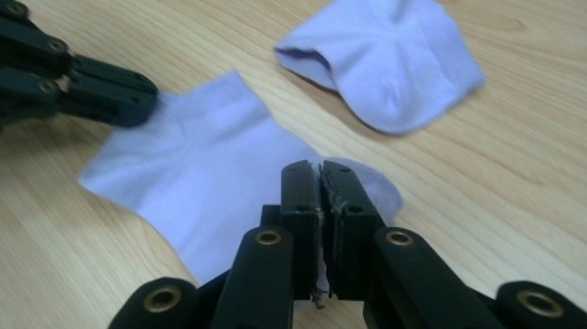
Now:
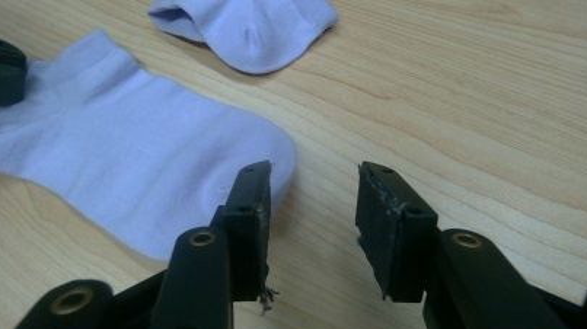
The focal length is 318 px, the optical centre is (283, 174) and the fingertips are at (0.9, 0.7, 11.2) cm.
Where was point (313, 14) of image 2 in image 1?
[457, 73]
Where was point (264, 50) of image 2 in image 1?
[402, 110]
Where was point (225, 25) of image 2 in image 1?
[362, 77]
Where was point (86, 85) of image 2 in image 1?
[213, 124]
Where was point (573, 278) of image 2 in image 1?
out of view
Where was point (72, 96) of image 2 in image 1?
[196, 134]
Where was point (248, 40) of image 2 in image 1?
[387, 97]
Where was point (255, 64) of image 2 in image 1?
[389, 123]
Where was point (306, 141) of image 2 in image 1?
[434, 214]
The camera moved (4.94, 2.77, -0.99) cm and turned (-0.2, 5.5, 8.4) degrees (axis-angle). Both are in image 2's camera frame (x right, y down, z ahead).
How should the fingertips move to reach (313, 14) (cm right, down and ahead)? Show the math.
In image 1: (457, 73)
Lens distortion: small
With the camera's turn undone = (457, 73) rotated by (0.2, -5.5, -8.4) degrees = (404, 55)
Parallax in x = 404 − 313 = 91 px
Pixels from centre = 404 − 283 = 121 px
Depth = (focal length × move right − pixels from centre × move ahead) / parallax = (318 × 4.94 − 121 × (-0.99)) / 91 = (1570.92 − (-119.79)) / 91 = 1690.71 / 91 = 18.6 cm
Right of the camera = (x − centre x) × depth / focal length = (313 − 283) × 18.6 / 318 = 1.8 cm
Down from the camera = (y − centre y) × depth / focal length = (14 − 174) × 18.6 / 318 = -9.4 cm
From the fingertips = (right, down, depth) − fingertips = (1.8, -9.4, 18.6) − (0.9, 0.7, 11.2) = (0.9, -10.1, 7.4) cm
Between the fingers? no
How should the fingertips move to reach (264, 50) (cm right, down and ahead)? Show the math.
In image 1: (402, 110)
Lens distortion: small
With the camera's turn undone = (402, 110) rotated by (0.2, -5.5, -8.4) degrees = (358, 97)
Parallax in x = 358 − 264 = 94 px
Pixels from centre = 358 − 283 = 75 px
Depth = (focal length × move right − pixels from centre × move ahead) / parallax = (318 × 4.94 − 75 × (-0.99)) / 94 = (1570.92 − (-74.25)) / 94 = 1645.17 / 94 = 17.5 cm
Right of the camera = (x − centre x) × depth / focal length = (264 − 283) × 17.5 / 318 = -1.0 cm
Down from the camera = (y − centre y) × depth / focal length = (50 − 174) × 17.5 / 318 = -6.8 cm
From the fingertips = (right, down, depth) − fingertips = (-1.0, -6.8, 17.5) − (0.9, 0.7, 11.2) = (-1.9, -7.5, 6.3) cm
Between the fingers? no
